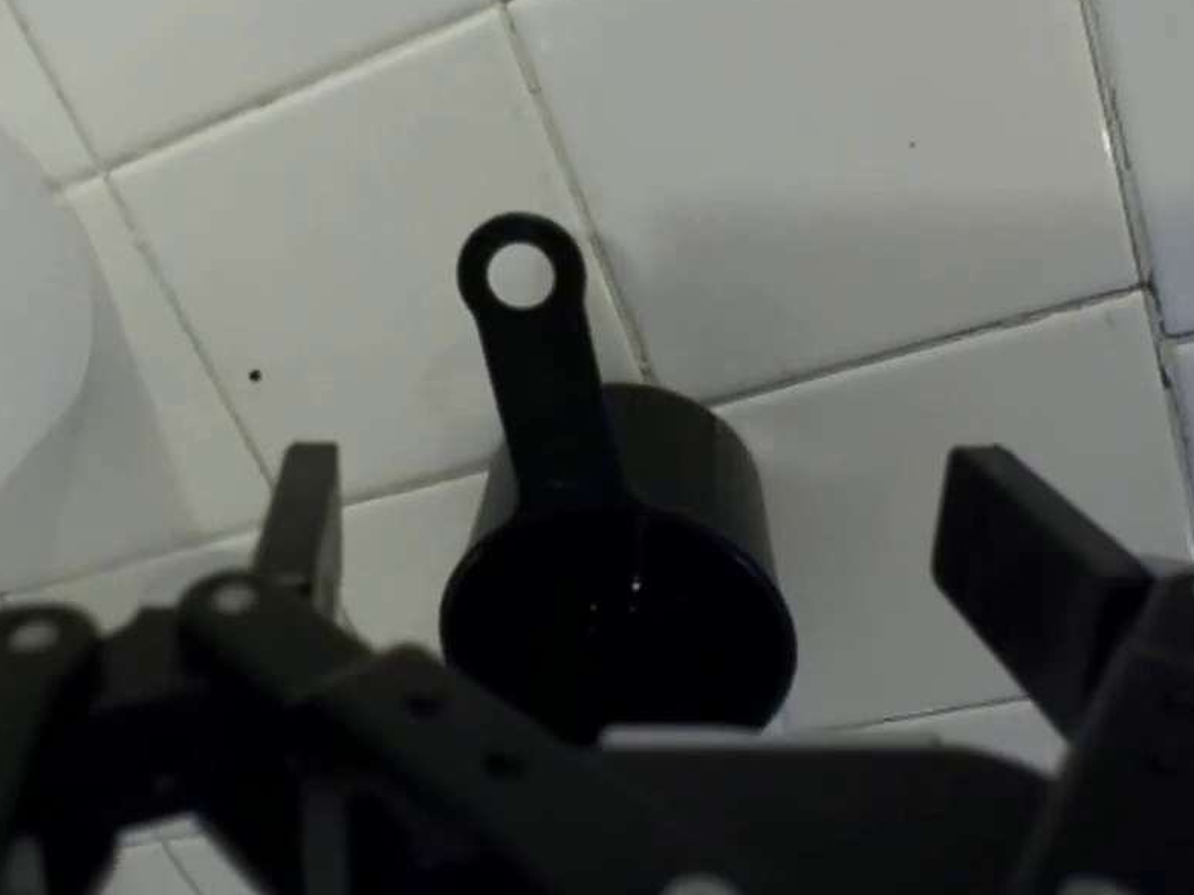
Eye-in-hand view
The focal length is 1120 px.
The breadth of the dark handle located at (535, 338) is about 2.1 centimeters.
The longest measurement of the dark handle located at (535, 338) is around 6.1 centimeters.
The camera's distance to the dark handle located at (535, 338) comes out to 21.4 centimeters.
